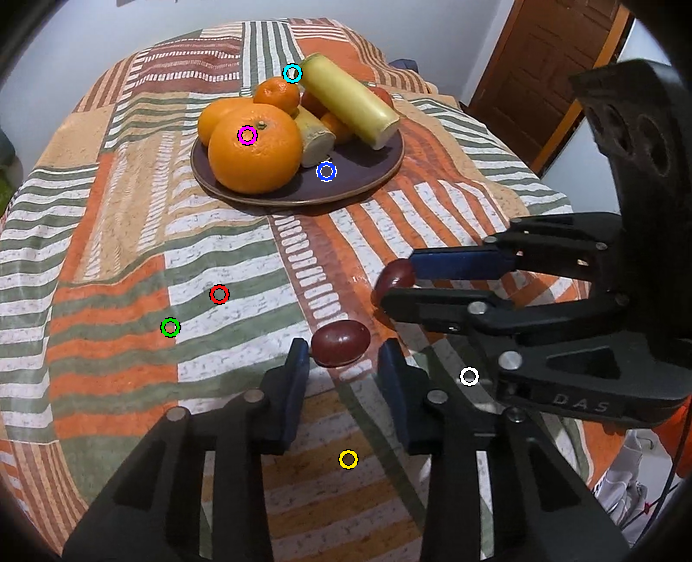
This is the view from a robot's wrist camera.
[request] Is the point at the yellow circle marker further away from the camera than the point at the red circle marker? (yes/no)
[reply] No
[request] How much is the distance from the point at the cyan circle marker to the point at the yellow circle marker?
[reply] 452 millimeters
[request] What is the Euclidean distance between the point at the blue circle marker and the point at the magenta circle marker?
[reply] 79 millimeters
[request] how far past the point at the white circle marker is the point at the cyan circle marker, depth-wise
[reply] Roughly 191 millimeters farther from the camera.
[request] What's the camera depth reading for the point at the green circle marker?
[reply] Approximately 122 millimeters.
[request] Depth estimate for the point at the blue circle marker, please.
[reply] Depth: 200 millimeters.
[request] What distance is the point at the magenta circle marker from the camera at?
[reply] The depth is 134 millimeters.
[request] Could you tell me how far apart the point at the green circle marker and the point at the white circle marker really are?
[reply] It comes to 162 millimeters.
